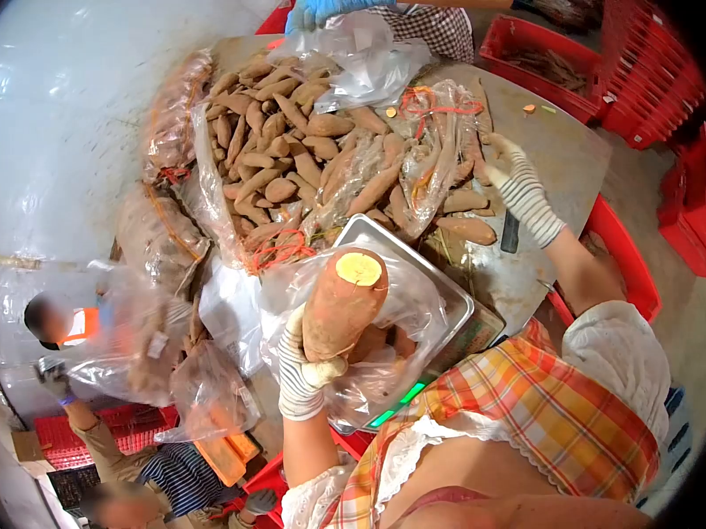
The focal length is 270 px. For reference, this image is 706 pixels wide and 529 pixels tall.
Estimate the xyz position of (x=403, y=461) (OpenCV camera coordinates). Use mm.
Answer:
(54, 192, 210)

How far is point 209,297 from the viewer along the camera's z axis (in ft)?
2.524

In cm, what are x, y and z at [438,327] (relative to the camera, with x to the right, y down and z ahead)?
(10.1, 7.4, 30.3)

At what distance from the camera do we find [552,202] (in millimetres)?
403

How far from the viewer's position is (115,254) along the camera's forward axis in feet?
3.914

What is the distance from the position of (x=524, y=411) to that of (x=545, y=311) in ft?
3.672

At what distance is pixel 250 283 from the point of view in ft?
2.420

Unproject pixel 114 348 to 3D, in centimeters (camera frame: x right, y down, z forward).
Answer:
(-131.7, 47.7, 101.8)

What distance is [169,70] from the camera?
77.2cm

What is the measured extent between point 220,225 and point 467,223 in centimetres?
58.9

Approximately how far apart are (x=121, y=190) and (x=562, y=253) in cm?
179.2

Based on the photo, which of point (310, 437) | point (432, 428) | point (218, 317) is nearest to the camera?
point (432, 428)

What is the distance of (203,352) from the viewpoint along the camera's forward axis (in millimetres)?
754

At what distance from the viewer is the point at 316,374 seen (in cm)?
25.1

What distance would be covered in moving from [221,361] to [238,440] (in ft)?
0.860

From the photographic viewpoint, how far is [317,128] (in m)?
0.566

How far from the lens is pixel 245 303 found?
2.403 ft

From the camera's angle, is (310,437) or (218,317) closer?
(310,437)

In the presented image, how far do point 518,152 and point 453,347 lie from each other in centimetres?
31.7

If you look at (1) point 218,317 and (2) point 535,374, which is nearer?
(2) point 535,374

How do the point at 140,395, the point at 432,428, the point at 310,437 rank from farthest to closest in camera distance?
the point at 140,395 > the point at 310,437 > the point at 432,428

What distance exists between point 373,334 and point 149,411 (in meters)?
2.765

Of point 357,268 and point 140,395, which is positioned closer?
point 357,268
